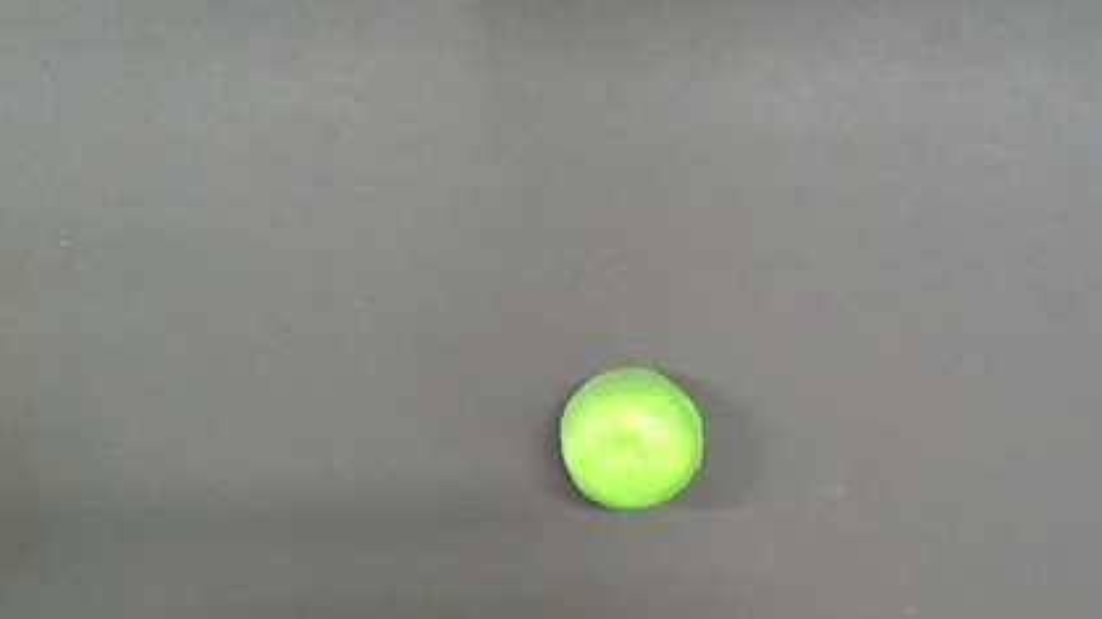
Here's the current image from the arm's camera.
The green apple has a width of 7cm.
